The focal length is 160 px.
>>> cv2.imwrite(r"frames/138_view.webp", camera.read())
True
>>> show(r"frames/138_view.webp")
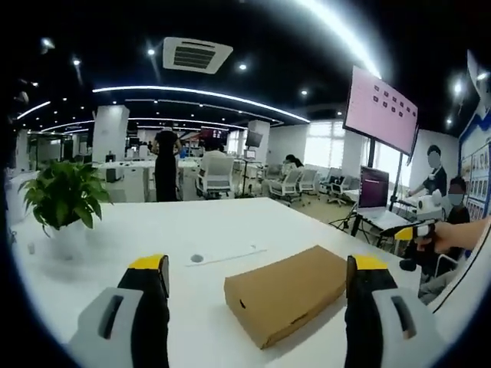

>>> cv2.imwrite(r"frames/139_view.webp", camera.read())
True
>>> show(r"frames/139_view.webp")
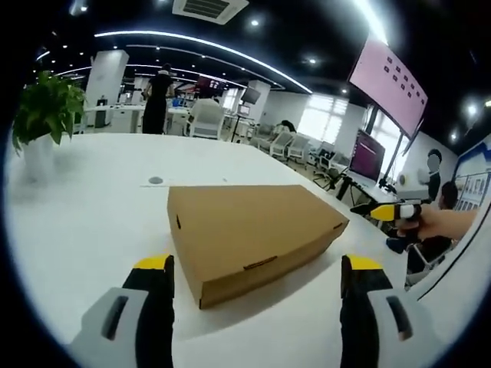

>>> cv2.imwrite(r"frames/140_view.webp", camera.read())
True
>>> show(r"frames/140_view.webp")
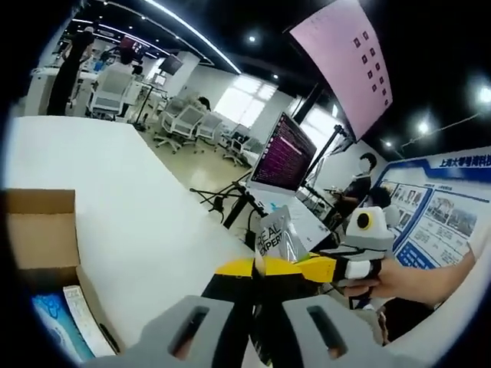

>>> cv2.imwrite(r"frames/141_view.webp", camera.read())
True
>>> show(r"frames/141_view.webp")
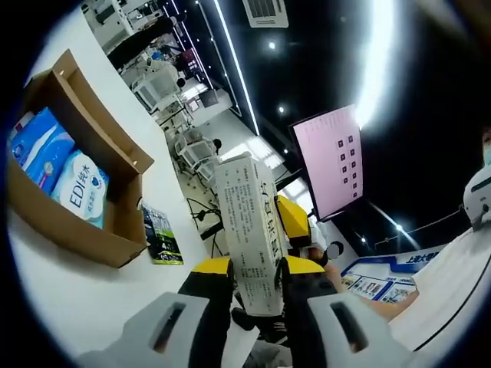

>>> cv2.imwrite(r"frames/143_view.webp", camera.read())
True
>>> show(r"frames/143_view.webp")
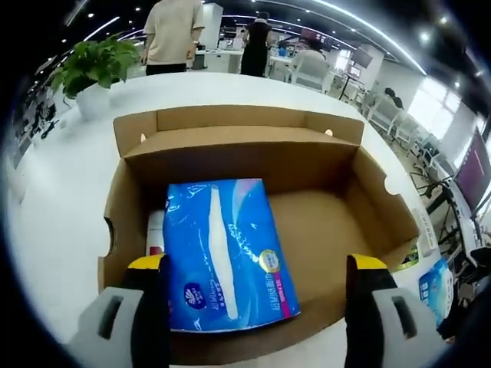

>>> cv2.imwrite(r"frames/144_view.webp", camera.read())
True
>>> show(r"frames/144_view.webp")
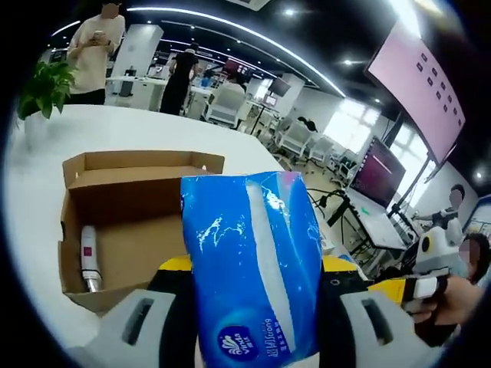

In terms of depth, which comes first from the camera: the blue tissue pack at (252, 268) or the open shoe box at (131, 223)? The blue tissue pack is the nearer one.
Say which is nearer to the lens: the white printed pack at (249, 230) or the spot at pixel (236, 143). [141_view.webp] The white printed pack at (249, 230), I think.
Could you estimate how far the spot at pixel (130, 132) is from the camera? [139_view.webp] 209.6 centimeters.
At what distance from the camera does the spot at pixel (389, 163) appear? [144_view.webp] About 49.8 centimeters from the camera.
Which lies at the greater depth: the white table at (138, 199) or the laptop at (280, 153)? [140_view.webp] The laptop, I'd say.
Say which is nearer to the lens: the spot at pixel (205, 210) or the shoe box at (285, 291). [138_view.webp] The shoe box at (285, 291) is closer.
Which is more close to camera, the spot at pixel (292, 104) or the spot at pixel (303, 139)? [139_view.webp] The spot at pixel (303, 139), it seems.
